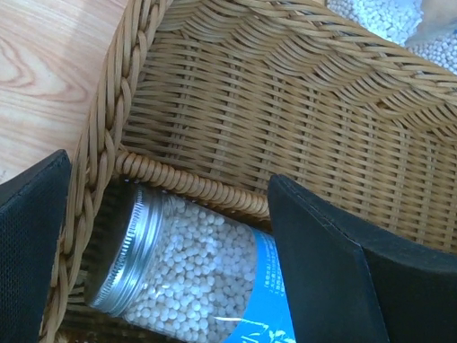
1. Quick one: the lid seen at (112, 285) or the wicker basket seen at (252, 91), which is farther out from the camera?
The wicker basket
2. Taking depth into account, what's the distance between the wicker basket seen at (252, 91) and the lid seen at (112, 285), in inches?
5.5 in
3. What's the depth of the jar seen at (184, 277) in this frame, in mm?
156 mm
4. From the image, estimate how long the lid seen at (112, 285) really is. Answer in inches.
2.0 in
